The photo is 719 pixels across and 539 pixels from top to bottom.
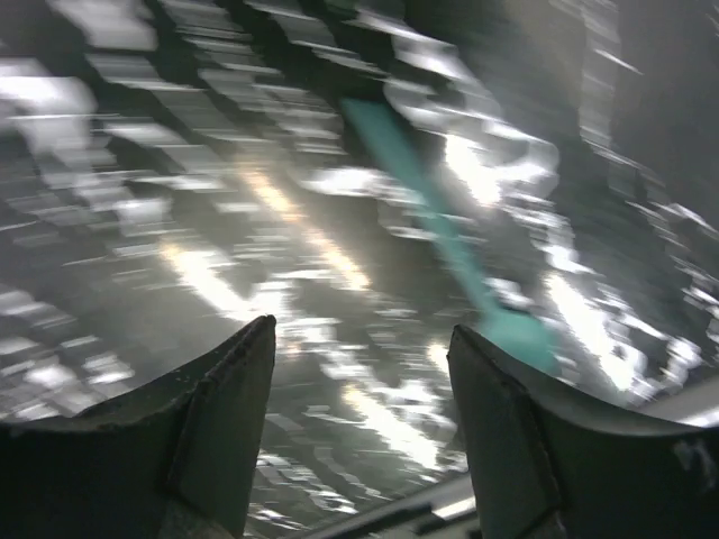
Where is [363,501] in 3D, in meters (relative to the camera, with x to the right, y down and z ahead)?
(-0.001, 0.191, 0.367)

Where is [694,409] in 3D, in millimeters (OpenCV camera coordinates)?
(218, 89, 287)

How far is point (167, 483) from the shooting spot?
7.0cm

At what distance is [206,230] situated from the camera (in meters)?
0.218

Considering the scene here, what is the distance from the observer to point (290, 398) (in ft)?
0.957

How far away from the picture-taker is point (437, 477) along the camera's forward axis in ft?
1.125

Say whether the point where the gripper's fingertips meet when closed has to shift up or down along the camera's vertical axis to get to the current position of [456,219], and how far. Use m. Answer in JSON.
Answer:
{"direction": "up", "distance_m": 0.046}

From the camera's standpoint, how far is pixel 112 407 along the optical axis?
0.077 meters

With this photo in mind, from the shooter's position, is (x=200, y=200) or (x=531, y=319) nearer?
(x=200, y=200)

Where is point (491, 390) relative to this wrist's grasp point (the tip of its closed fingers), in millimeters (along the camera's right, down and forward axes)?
(31, 7, -49)

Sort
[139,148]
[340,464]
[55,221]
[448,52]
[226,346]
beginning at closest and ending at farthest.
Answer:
[226,346], [448,52], [139,148], [55,221], [340,464]

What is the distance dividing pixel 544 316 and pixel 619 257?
4.9 centimetres

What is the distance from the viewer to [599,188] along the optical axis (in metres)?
0.199

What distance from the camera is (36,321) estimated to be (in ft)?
0.847

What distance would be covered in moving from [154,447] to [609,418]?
71 millimetres

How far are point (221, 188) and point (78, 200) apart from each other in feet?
0.238

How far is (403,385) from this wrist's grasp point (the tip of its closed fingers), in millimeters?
144

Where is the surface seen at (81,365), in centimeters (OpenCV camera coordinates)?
(-18.1, 5.9, 28.0)

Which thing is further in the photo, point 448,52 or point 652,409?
point 652,409

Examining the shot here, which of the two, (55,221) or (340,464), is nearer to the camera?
(55,221)

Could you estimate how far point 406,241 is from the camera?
21.9 cm

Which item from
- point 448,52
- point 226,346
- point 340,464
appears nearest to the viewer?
point 226,346

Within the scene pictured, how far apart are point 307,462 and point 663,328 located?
25.7 cm

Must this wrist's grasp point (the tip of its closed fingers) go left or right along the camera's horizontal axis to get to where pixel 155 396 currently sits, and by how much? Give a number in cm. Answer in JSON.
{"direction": "left", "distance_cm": 3.8}

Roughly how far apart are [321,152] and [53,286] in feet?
0.568

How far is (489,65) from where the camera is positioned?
0.171 metres

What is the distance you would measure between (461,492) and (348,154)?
0.294 meters
